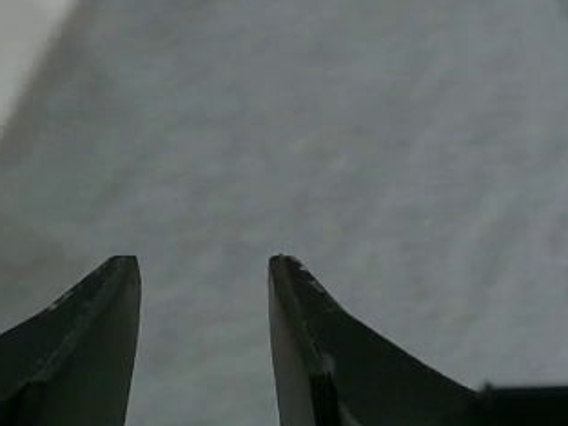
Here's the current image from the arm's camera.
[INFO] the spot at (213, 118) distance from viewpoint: 221 millimetres
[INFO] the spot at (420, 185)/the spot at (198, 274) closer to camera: The spot at (198, 274)
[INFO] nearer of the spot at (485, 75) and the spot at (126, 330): The spot at (126, 330)
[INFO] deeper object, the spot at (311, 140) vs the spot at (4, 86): The spot at (311, 140)
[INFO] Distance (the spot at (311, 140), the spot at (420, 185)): 62 millimetres
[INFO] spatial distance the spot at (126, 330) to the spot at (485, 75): 229 millimetres
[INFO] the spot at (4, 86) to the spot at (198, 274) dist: 82 millimetres
